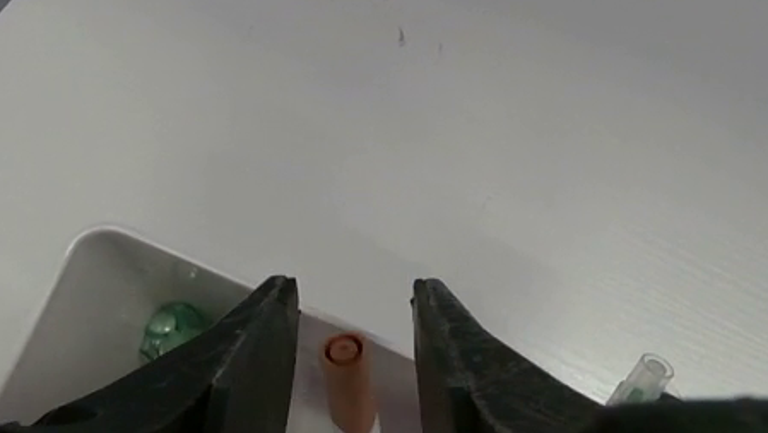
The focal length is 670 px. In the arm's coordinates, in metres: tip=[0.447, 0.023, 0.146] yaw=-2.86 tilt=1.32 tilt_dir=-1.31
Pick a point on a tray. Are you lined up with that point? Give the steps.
Tray: at (74, 300)
Where the gripper would land if it went straight down: (347, 390)
Offset right in the picture ≈ -0.062 m
Offset up in the picture ≈ -0.002 m
Picture right, in the arm's axes = (cos(yaw), sin(yaw)) = (cos(-2.86), sin(-2.86)) = (-0.961, -0.278)
Picture up, in the arm's axes = (-sin(yaw), cos(yaw)) = (0.278, -0.961)
Move = offset right × picture right + offset up × picture up = -0.062 × (-0.961, -0.278) + (-0.002) × (0.278, -0.961) = (0.059, 0.019) m
Goal = tip + move = (0.447, 0.023) + (0.059, 0.019) = (0.506, 0.042) m
Distance to move = √(0.059² + 0.019²) = 0.062 m
Lined up (within 0.02 m)? 0.062 ≥ 0.02, so no
